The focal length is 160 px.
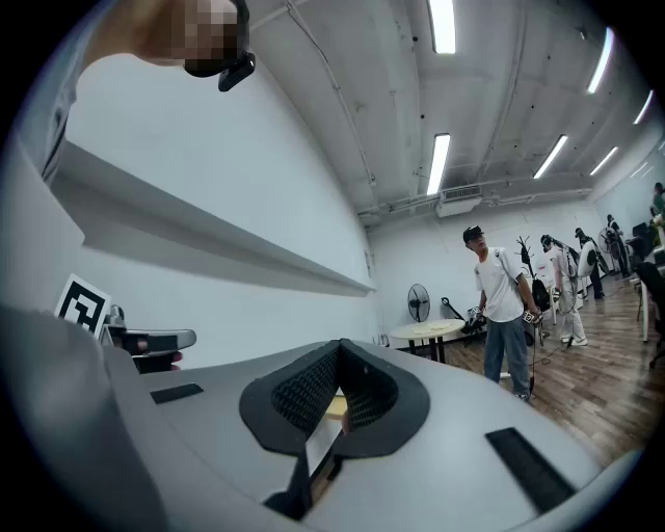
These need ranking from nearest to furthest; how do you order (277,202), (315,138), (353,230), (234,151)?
1. (234,151)
2. (277,202)
3. (315,138)
4. (353,230)

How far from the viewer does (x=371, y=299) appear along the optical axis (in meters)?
3.437

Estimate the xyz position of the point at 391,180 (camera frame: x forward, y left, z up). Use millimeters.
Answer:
(2694, -1070, 1595)

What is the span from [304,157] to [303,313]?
127.3 centimetres

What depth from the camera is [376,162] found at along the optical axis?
2309mm

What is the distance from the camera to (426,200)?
315.3 cm

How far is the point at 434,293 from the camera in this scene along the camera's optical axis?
340.6 centimetres

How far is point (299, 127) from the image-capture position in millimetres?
1247

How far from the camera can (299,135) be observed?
1203mm

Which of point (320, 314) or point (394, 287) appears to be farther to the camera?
point (394, 287)

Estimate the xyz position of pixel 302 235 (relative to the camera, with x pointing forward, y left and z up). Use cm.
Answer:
(90.4, 18.9, 16.8)

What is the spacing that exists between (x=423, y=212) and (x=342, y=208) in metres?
2.879

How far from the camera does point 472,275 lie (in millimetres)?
3086

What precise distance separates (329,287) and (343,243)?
1.715ft

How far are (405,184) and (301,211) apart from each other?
277.4 centimetres

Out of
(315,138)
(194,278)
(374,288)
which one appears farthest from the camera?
(374,288)

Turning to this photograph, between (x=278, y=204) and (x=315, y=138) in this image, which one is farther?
(x=315, y=138)

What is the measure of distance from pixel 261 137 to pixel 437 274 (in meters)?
4.157

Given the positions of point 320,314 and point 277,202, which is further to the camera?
point 320,314

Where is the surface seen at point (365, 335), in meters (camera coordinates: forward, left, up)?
(2.416, -0.495, -1.168)

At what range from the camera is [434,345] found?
1.654 meters

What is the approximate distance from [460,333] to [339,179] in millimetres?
4247

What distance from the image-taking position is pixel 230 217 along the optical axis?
452 mm
